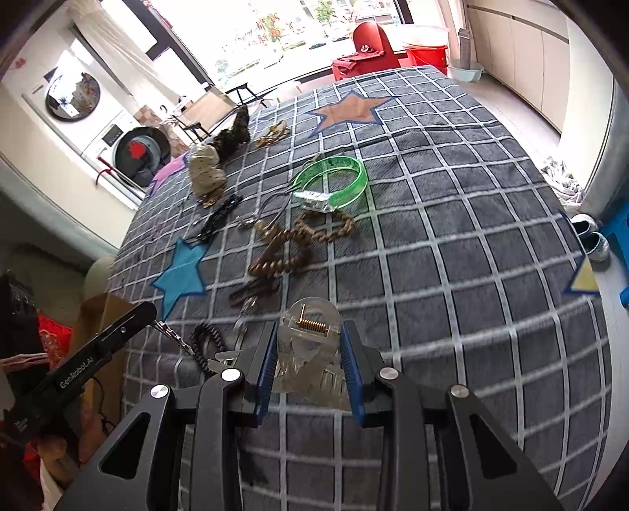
### Figure out whether pixel x=433, y=181 or pixel x=427, y=359 is nearer the camera. Answer in a sentence.
Pretty sure it's pixel x=427, y=359.

### How far does pixel x=412, y=124 sit from pixel x=150, y=313? Tell me briefly.
~346mm

### how far apart pixel x=433, y=181 and pixel x=433, y=198
Tell me briefly.
Close to 22mm.

### Give me the depth of pixel x=433, y=198. Tell me briefly.
Maybe 187mm.

### From where this photo was taken, how far away is pixel x=343, y=289? Answer in a sentence.
The depth is 185mm.

